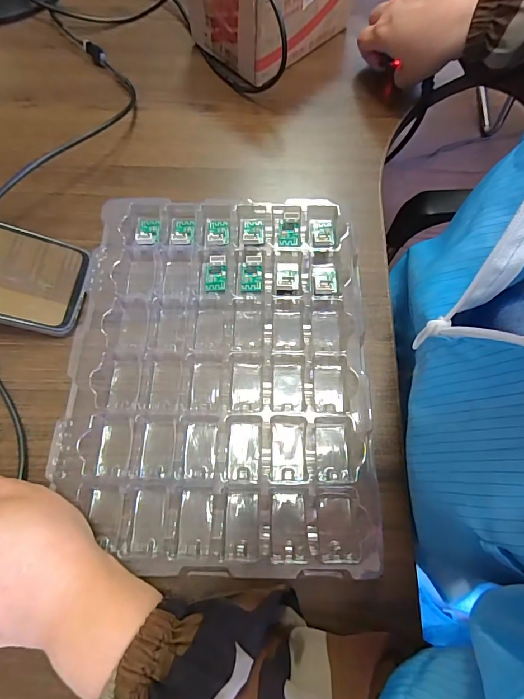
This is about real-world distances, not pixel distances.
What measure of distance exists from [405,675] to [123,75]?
540 mm

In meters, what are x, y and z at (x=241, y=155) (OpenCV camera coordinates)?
(-0.019, -0.185, 0.387)

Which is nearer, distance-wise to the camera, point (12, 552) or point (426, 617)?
point (12, 552)

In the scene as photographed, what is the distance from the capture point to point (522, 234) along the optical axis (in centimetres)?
18.9

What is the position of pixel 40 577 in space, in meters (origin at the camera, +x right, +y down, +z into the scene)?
(-0.109, 0.112, 0.199)

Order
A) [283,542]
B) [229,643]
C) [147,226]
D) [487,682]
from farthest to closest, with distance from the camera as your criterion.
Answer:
[147,226] > [283,542] > [229,643] > [487,682]

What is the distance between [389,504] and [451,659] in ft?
0.287

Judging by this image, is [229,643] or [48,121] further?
[48,121]

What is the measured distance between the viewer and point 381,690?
0.196 m

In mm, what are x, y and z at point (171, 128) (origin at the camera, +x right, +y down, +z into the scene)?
(-88, -217, 397)

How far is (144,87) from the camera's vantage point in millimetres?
421

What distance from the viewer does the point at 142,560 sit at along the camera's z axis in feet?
0.782

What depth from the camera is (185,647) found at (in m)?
0.185

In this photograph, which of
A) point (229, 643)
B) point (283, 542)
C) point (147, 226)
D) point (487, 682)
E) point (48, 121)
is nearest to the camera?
point (487, 682)

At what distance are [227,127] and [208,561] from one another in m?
0.381

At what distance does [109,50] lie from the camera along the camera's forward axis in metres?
0.439

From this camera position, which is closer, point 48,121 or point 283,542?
point 283,542

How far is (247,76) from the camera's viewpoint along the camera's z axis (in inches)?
16.41

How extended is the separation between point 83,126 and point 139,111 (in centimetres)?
5.7

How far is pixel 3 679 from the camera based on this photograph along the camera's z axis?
23.1cm

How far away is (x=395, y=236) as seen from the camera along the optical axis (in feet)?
1.727

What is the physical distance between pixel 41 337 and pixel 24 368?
2.6 cm

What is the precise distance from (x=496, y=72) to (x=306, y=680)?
0.435 m
